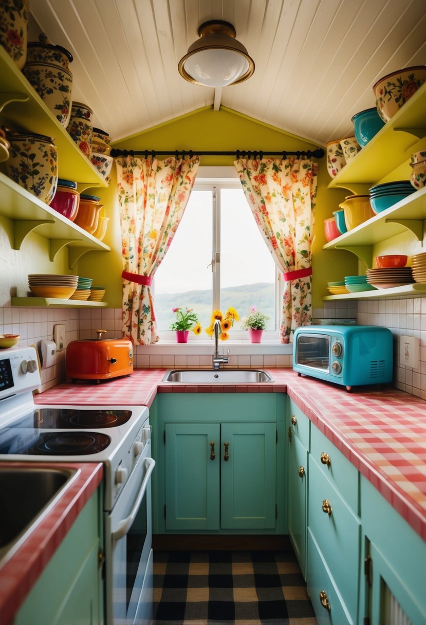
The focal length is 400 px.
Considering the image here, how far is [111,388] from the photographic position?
2025 millimetres

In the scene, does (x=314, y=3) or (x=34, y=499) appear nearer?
(x=34, y=499)

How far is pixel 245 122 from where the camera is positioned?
2.71m

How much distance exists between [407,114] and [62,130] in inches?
49.7

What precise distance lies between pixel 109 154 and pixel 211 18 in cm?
97

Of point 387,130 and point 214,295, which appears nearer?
point 387,130

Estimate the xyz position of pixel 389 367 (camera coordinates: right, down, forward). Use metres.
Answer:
(0.87, 0.27, 1.96)

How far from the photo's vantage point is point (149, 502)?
165 centimetres

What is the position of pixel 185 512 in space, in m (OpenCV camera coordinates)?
(-0.15, 1.07, 2.13)

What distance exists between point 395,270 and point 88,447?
1.33m

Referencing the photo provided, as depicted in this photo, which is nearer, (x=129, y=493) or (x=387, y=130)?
(x=129, y=493)

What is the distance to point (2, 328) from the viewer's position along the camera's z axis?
5.27 feet

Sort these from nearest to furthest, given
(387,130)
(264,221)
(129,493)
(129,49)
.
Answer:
1. (129,493)
2. (387,130)
3. (129,49)
4. (264,221)

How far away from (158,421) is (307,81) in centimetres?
197

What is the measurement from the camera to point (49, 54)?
1.46 metres

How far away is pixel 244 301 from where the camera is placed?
284cm

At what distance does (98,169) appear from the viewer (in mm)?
2338

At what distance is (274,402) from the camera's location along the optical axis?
2.13 metres

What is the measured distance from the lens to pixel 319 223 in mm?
2734

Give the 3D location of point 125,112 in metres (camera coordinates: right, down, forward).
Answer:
(-0.53, -1.20, 2.40)

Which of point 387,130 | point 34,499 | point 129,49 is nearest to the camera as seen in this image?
point 34,499

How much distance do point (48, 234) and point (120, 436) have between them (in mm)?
1257

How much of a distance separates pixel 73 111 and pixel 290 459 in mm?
2017
